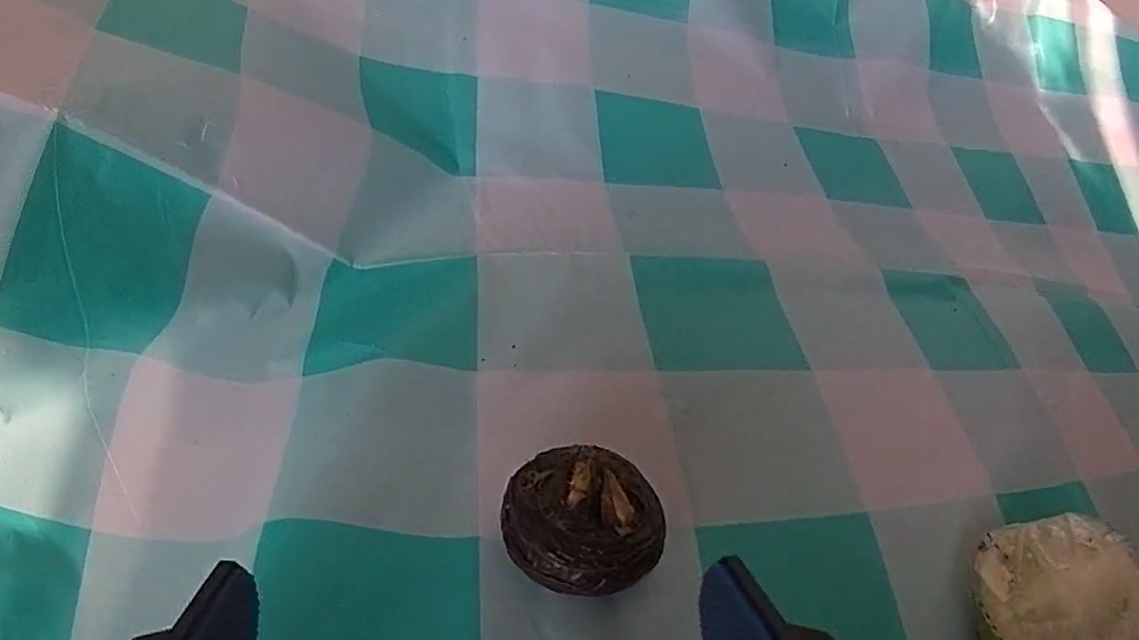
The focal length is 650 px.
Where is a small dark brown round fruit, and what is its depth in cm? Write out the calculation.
Location: (580, 516)
Endpoints: (501, 520), (664, 520)
Span in the image = 664 - 501 = 163 px
Physical span ≈ 3.8 cm
Depth = focal length × physical span / span in the image = 650 × 3.8 / 163 = 15.2 cm
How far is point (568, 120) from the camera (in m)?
0.280
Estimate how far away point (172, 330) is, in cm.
17.9
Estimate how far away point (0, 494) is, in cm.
14.4
